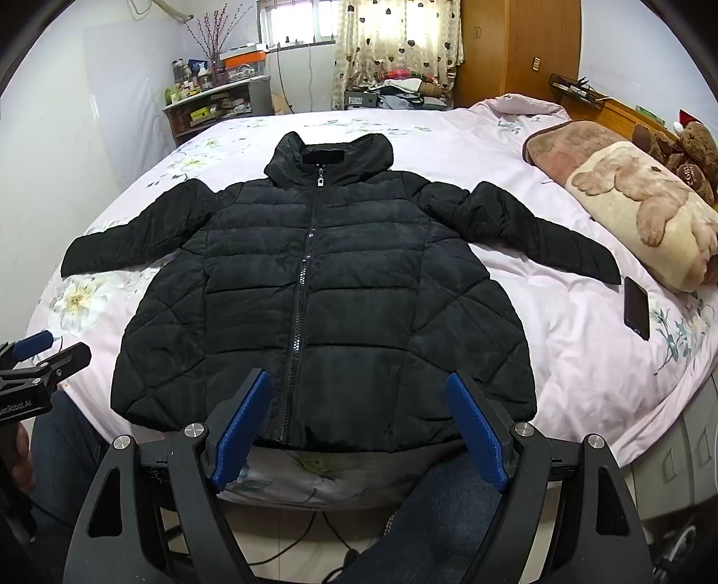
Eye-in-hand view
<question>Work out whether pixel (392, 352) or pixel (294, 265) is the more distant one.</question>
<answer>pixel (294, 265)</answer>
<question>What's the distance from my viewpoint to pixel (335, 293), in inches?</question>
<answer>12.3</answer>
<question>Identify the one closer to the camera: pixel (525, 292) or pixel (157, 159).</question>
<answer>pixel (525, 292)</answer>
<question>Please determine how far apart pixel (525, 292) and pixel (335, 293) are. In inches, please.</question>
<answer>10.5</answer>
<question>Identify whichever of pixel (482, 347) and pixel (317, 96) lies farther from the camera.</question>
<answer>pixel (317, 96)</answer>
